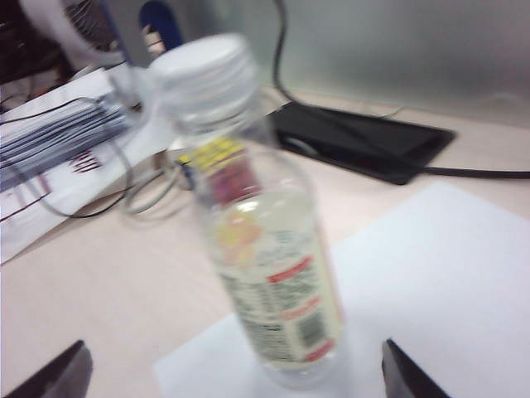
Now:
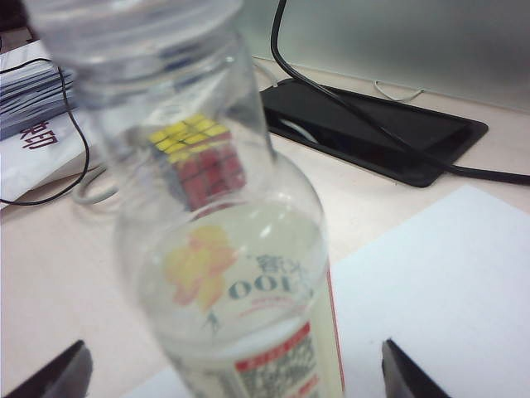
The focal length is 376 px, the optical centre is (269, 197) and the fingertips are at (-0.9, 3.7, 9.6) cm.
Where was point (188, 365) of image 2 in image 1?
[238, 282]
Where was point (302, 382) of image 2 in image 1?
[311, 296]
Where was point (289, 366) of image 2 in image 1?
[301, 283]
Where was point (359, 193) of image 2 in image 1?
[352, 192]
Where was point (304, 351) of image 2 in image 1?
[310, 275]
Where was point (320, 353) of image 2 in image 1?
[321, 281]
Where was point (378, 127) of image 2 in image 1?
[364, 139]
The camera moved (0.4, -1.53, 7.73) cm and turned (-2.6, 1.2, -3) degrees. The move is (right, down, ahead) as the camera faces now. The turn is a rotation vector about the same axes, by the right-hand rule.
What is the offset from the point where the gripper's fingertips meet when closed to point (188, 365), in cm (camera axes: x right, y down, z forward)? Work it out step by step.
Same point in image 1: (238, 282)
Lens distortion: small
Without the rotation = (238, 282) rotated by (2.6, -1.2, 3) degrees = (226, 262)
Parallax in y = 262 - 365 = -103 px
Pixels from centre = 262 - 197 = 65 px
Depth = (focal length × move down - pixels from centre × move ahead) / parallax = (376 × (-1.53) - 65 × 7.73) / (-103) = (-575.28 - 502.45) / (-103) = -1077.73 / (-103) = 10.5 cm
Right of the camera = (x - centre x) × depth / focal length = (188 - 269) × 10.5 / 376 = -2.3 cm
Down from the camera = (y - centre y) × depth / focal length = (365 - 197) × 10.5 / 376 = 4.7 cm
From the fingertips = (right, down, depth) - fingertips = (-2.3, 4.7, 10.5) - (-0.9, 3.7, 9.6) = (-1.4, 1.0, 0.9) cm
Would closing now pinch that exact spot? maybe
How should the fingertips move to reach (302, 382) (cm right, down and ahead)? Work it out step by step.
Same point in image 1: (311, 296)
Lens distortion: small
Without the rotation = (311, 296) rotated by (2.6, -1.2, 3) degrees = (298, 280)
Parallax in y = 280 - 382 = -102 px
Pixels from centre = 280 - 197 = 83 px
Depth = (focal length × move down - pixels from centre × move ahead) / parallax = (376 × (-1.53) - 83 × 7.73) / (-102) = (-575.28 - 641.59) / (-102) = -1216.87 / (-102) = 11.9 cm
Right of the camera = (x - centre x) × depth / focal length = (302 - 269) × 11.9 / 376 = 1.0 cm
Down from the camera = (y - centre y) × depth / focal length = (382 - 197) × 11.9 / 376 = 5.9 cm
From the fingertips = (right, down, depth) - fingertips = (1.0, 5.9, 11.9) - (-0.9, 3.7, 9.6) = (1.9, 2.2, 2.3) cm
Would closing now pinch that exact spot? no
